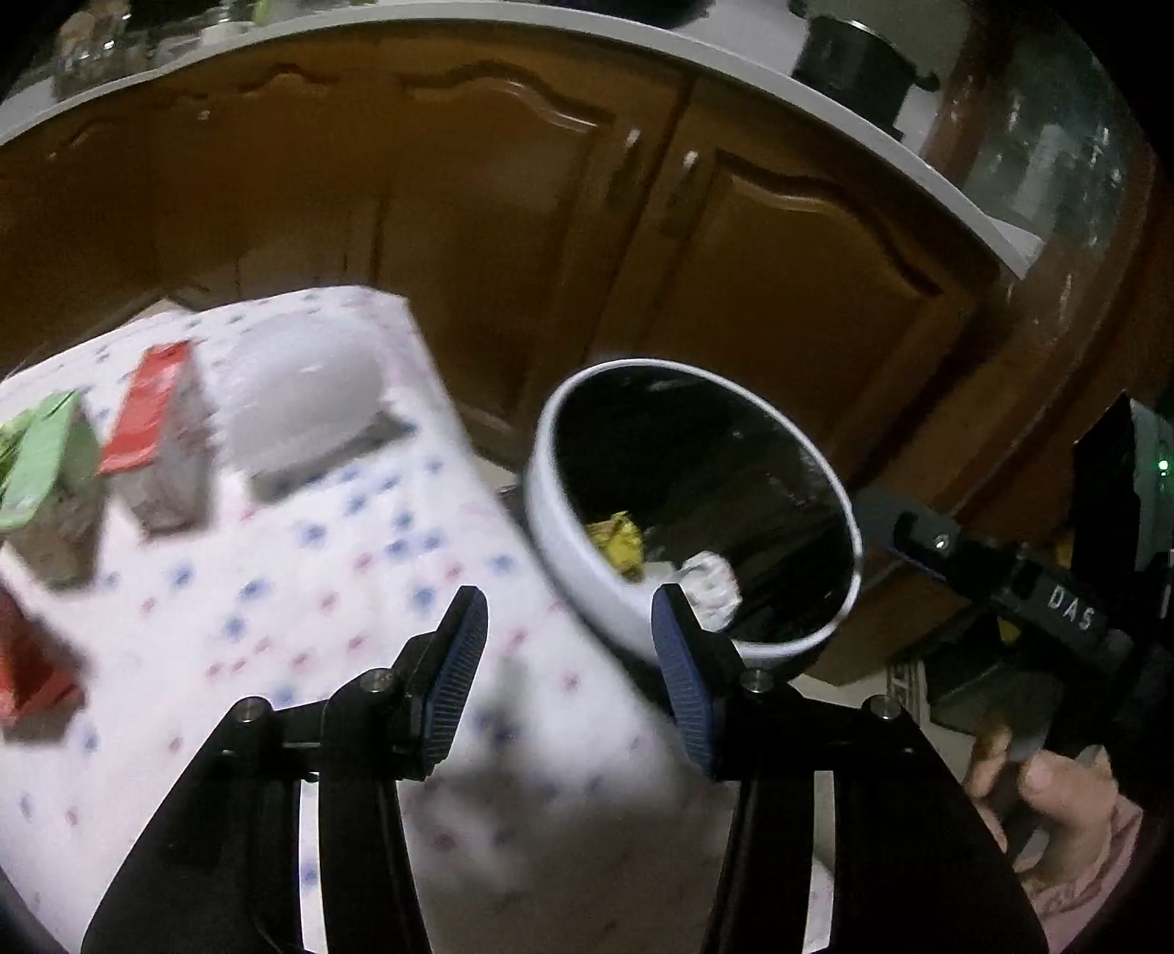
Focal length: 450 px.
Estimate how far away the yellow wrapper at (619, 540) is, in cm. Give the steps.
Physical span ≈ 5.0 cm
Endpoints: (604, 521), (643, 571)
Span in pixels = √((643 - 604)² + (571 - 521)²) = 63 px
Distance = focal length × physical span / span in pixels = 450 × 5.0 / 63 = 35.7 cm
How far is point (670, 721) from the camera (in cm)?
17.2
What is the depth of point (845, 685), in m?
0.754
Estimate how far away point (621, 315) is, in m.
0.581
